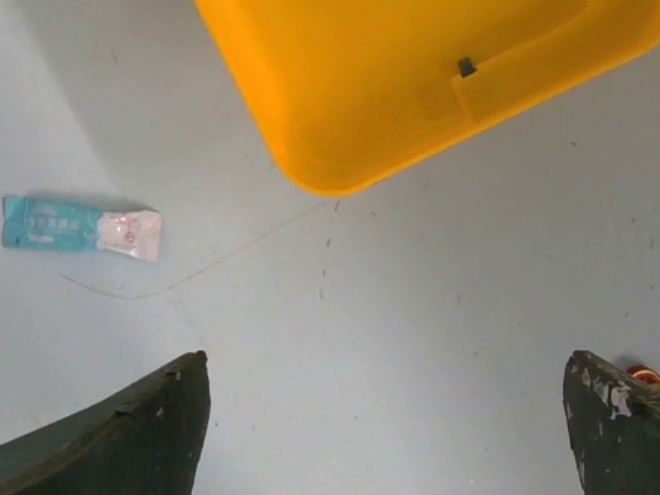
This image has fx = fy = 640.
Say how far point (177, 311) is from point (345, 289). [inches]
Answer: 3.4 in.
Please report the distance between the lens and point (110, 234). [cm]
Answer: 31.8 cm.
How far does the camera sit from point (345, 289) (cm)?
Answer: 33.4 cm.
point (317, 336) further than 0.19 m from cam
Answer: Yes.
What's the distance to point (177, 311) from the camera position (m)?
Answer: 0.330 m.
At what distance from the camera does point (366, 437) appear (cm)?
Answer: 34.1 cm.
